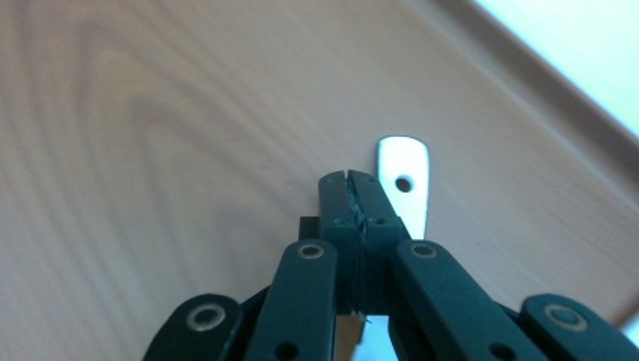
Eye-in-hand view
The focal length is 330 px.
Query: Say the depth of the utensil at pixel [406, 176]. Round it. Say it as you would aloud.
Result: five inches
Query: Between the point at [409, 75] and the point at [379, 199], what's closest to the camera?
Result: the point at [379, 199]
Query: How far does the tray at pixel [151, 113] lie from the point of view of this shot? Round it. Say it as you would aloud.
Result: five inches
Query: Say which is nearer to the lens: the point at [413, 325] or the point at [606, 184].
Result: the point at [413, 325]
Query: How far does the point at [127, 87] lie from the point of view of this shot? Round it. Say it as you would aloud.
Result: five inches
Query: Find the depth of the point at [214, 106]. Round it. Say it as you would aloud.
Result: five inches
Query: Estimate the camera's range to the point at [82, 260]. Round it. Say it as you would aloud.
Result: five inches
